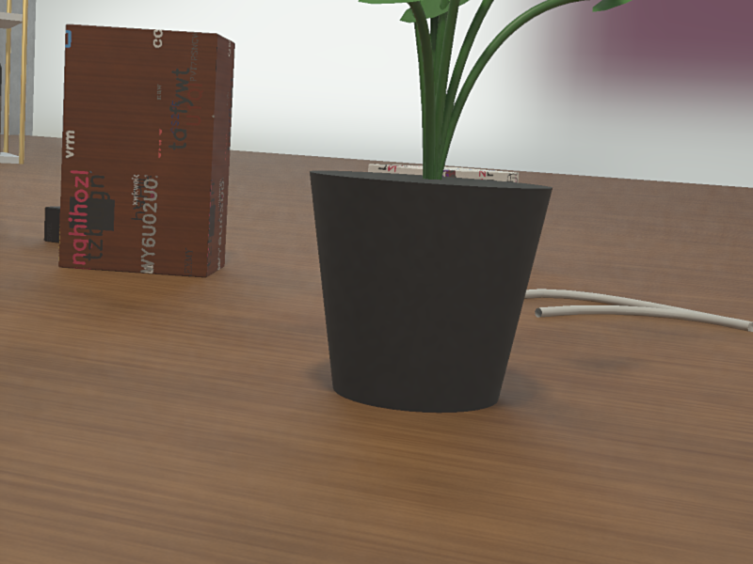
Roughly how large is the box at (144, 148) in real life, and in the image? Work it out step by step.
Real span: about 16.1 cm
Edges: (138, 272), (150, 29)
Apparent span = sqrt((150 - 138)^2 + (272 - 29)^2) = 243 px
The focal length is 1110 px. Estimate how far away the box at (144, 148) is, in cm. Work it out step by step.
Depth = focal length * real span / apparent span = 1110 * 16.1 / 243 = 73.5 cm
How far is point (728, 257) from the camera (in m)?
1.182
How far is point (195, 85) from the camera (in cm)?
73.0
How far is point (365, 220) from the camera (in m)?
0.400
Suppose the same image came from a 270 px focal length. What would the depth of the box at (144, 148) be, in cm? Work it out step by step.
Depth = focal length * real span / apparent span = 270 * 16.1 / 243 = 17.9 cm
